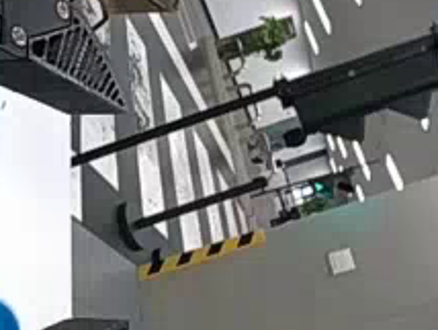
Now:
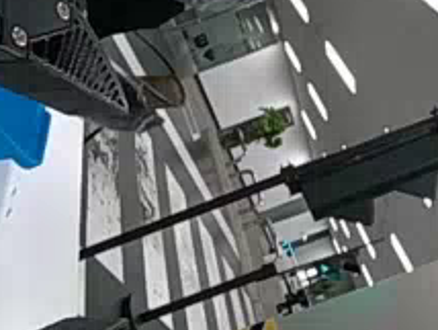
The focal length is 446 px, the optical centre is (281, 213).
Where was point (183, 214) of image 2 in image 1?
[177, 123]
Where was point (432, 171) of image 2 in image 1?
[425, 90]
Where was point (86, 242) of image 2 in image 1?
[81, 148]
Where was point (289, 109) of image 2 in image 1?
[292, 20]
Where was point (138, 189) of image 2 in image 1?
[132, 98]
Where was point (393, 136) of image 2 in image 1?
[390, 52]
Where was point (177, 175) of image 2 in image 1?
[171, 85]
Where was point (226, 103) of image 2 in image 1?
[225, 9]
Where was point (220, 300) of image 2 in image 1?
[213, 210]
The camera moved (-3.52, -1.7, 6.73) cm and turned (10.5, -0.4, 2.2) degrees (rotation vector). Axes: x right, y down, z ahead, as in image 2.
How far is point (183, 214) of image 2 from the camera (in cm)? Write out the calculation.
Same point in image 1: (177, 123)
Lens distortion: small
Without the rotation = (177, 123) rotated by (-10.5, 0.4, -2.2) degrees = (180, 210)
Disparity in y = 210 - 214 = -4 px, too small to triangulate
Depth by eye ≈ 207.4 cm
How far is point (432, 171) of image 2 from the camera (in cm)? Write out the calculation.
Same point in image 1: (425, 90)
Lens distortion: small
Without the rotation = (425, 90) rotated by (-10.5, 0.4, -2.2) degrees = (420, 169)
Disparity in x = 420 - 432 = -12 px
Pixels from centre = 420 - 281 = 139 px
Depth = (focal length × move right - pixels from centre × move ahead) / disparity = (446 × (-3.52) - 139 × 6.73) / (-12) = (-1569.92 - 935.47) / (-12) = -2505.39 / (-12) = 208.8 cm
